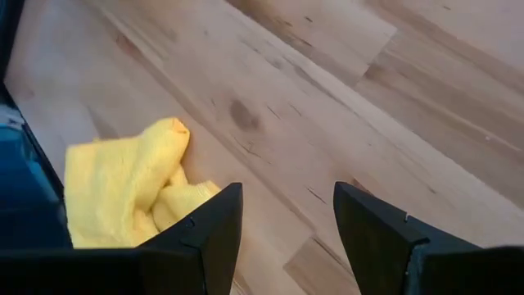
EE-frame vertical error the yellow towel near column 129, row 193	down by 52 millimeters
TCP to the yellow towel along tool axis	88 millimeters
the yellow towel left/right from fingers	left by 120 millimeters
